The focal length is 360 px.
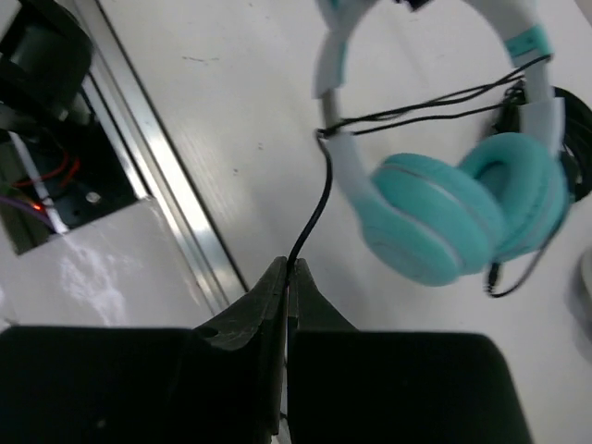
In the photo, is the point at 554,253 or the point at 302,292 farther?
the point at 554,253

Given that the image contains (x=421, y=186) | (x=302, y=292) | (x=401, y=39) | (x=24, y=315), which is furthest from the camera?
(x=401, y=39)

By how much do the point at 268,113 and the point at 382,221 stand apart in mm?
257

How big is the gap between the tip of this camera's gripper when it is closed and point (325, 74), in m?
0.124

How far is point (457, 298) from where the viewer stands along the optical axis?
422 mm

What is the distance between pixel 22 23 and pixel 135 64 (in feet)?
0.557

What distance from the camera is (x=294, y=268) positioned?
127mm

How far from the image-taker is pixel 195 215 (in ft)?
1.225

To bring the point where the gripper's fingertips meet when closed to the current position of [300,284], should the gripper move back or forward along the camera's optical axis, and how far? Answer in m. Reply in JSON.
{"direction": "back", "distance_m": 0.040}

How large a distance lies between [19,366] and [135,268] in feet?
1.124

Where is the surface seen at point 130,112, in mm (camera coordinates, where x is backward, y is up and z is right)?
(-385, 114, -185)

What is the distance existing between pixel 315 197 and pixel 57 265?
0.260m

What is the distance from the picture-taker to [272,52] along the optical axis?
437 millimetres

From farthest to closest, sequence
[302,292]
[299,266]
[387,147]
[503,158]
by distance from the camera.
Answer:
[387,147] → [503,158] → [299,266] → [302,292]

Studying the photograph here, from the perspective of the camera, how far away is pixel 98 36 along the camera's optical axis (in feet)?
1.305

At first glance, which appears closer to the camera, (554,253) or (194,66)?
(194,66)

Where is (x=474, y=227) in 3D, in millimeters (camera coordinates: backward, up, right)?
(-194, -4, 91)

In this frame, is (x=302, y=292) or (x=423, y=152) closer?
(x=302, y=292)

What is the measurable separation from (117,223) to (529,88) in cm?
36.4

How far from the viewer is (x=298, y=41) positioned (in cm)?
45.0

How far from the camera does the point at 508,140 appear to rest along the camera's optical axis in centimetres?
24.2

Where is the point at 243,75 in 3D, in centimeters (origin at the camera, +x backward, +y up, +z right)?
(-42.1, 16.8, -7.0)

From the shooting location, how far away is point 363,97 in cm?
45.4

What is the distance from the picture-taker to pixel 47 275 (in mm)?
325

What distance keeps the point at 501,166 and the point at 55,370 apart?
263mm

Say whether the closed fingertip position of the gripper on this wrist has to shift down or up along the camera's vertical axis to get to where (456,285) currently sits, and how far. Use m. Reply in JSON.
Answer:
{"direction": "down", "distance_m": 0.059}

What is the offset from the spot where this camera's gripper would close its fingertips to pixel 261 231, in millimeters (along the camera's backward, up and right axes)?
(-236, 6, -39)
